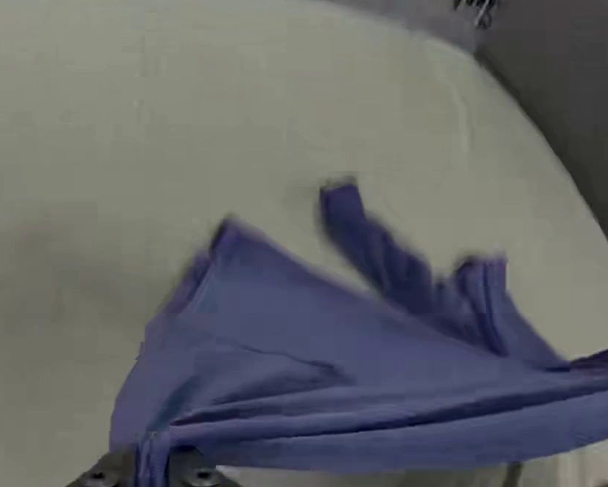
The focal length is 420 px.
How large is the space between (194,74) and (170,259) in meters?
0.36

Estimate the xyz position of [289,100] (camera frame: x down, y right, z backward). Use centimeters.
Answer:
(-22.7, -1.4, -66.2)

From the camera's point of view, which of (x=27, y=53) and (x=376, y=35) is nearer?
(x=27, y=53)

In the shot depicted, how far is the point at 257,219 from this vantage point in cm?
47.6

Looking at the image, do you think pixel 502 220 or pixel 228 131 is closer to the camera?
pixel 228 131

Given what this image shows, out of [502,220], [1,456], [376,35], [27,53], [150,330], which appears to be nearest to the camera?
[1,456]

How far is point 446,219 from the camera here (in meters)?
0.63

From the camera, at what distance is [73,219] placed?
1.240 feet

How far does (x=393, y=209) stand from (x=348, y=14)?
0.77 m

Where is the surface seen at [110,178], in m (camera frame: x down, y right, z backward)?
(-0.076, -0.212, -0.429)

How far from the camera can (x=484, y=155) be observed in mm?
838

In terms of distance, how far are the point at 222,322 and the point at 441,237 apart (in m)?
0.40

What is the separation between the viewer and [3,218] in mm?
343

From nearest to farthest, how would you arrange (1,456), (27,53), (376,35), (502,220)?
1. (1,456)
2. (27,53)
3. (502,220)
4. (376,35)

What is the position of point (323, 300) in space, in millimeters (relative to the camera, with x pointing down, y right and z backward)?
(50, 19, -378)

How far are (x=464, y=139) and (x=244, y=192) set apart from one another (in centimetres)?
55.6

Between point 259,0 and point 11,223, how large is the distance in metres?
0.85

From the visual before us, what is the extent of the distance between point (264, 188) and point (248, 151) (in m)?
0.07

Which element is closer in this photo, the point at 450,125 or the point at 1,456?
the point at 1,456

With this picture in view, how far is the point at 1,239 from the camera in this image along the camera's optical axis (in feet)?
1.08

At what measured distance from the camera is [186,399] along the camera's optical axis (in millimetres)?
239

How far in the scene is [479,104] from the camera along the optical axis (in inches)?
40.20

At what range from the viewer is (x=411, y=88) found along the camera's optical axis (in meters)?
0.89
